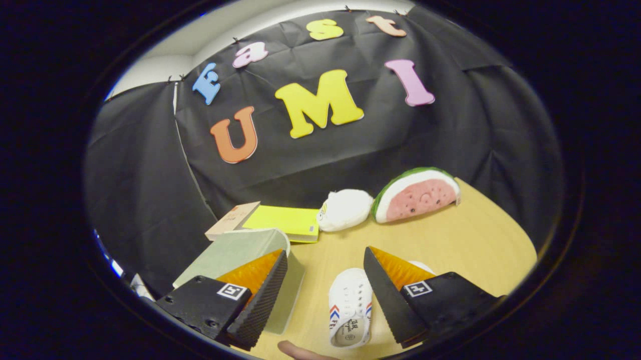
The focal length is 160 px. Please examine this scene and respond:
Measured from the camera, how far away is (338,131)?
0.659 meters

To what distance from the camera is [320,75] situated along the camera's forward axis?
567 millimetres

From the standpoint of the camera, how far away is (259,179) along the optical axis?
783 millimetres

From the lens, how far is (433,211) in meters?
0.430

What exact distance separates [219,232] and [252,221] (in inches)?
5.64

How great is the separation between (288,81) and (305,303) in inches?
36.46

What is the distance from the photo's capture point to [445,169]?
2.130 ft

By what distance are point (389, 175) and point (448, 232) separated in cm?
43.1

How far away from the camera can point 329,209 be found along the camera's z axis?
0.488 meters

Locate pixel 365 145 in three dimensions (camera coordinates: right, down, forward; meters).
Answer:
(0.175, -0.193, 0.665)

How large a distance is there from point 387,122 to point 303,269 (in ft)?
2.283

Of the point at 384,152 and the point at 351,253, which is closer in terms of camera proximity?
the point at 351,253

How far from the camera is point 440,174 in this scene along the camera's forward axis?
385mm

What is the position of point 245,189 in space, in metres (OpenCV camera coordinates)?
(-0.438, 0.035, 0.815)

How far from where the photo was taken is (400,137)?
63.0 centimetres

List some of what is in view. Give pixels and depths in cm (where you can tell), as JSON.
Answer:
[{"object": "pale green storage box", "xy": [236, 252]}, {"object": "yellow-green notebook", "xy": [285, 220], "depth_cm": 51.9}, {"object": "wooden table", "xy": [475, 240]}, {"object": "watermelon-slice plush", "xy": [418, 194], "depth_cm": 40.9}, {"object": "tan book", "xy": [232, 220], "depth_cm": 51.8}, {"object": "white plush toy", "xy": [346, 209], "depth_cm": 46.9}]

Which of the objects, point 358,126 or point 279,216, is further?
point 358,126

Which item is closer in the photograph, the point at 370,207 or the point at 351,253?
the point at 351,253
